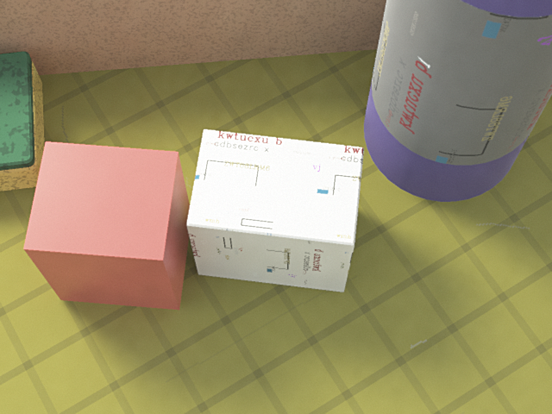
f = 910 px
What depth would a depth sensor at the camera report for the block located at <110, 225> (millimetres)? Just the number.
=> 355
Measured side to side, is the box located at <275, 210> larger than 28mm? Return a boolean.
=> true
